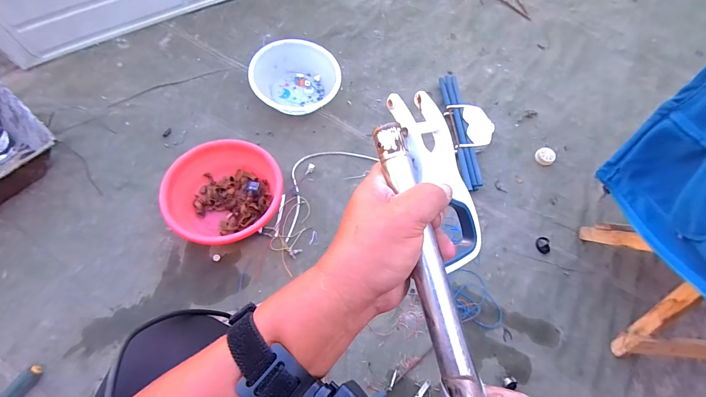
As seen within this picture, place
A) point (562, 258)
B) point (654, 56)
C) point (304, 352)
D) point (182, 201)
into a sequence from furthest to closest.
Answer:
point (654, 56), point (562, 258), point (182, 201), point (304, 352)

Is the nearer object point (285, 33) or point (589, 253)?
point (589, 253)

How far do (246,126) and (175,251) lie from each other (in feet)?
1.215

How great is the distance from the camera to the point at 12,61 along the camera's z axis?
873mm

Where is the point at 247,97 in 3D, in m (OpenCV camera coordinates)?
(-0.300, -0.287, 0.943)

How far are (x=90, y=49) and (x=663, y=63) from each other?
1.809 metres

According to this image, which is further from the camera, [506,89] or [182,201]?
[506,89]

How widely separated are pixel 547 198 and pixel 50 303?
1.232 m

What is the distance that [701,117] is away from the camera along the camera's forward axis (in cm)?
50.4

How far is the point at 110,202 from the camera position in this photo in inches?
31.06

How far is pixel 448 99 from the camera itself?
960mm

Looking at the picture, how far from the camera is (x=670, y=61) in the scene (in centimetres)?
113.7

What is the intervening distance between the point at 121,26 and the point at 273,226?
0.712m

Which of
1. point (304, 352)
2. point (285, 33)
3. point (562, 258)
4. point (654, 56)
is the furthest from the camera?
point (654, 56)

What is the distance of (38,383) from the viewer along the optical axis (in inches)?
26.44

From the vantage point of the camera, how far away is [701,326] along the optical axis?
73.7cm

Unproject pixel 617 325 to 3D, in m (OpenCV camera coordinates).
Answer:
(0.619, 0.296, 0.773)

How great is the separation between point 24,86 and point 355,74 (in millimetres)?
860

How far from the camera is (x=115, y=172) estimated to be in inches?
32.69

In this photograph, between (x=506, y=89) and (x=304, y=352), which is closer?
(x=304, y=352)

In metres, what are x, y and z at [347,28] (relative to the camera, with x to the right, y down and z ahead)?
(-0.017, -0.547, 1.069)

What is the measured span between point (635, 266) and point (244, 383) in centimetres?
100.6

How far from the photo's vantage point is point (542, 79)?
1066 mm
